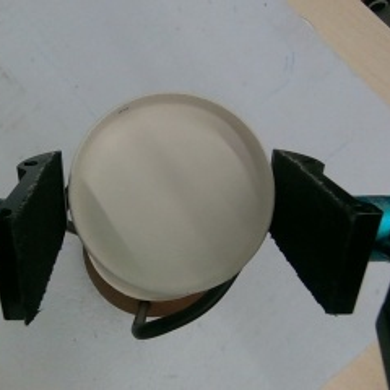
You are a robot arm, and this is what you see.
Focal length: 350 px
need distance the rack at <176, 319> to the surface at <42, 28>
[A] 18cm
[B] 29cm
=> B
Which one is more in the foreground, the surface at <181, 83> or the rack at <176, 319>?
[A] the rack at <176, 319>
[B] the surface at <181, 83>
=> A
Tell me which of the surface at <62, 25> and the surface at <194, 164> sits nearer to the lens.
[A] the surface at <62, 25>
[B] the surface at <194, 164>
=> B
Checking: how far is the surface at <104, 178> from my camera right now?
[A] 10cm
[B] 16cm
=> A
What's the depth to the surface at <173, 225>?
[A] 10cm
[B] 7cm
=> A
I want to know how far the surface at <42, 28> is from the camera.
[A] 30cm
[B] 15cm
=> A
